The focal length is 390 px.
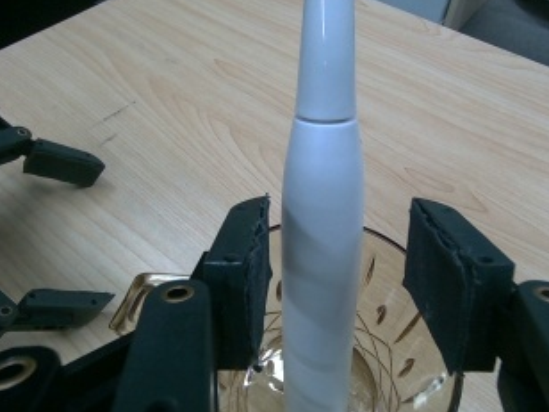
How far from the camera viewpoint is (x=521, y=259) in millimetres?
223

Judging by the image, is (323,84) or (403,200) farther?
(403,200)

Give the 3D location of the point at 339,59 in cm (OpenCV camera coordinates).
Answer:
(1.3, -3.0, 7.7)

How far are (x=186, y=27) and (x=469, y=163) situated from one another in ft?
0.943

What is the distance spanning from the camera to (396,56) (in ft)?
1.117

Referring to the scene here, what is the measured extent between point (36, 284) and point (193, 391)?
226 millimetres

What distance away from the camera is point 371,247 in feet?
0.408

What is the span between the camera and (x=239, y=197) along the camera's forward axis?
0.263m

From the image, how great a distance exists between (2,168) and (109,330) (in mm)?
156

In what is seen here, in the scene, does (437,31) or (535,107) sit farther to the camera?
(437,31)

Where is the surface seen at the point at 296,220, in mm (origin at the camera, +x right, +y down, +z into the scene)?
(5, 3, 89)

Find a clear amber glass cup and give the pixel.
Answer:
(393,345)

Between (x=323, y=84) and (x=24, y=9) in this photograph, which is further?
(x=24, y=9)

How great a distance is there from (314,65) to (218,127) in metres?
0.229

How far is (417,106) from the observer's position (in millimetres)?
302

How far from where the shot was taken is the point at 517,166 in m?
0.263

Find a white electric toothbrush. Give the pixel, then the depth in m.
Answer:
(325, 168), 0.083 m

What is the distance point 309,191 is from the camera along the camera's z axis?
3.34 inches

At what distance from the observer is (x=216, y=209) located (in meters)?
0.258
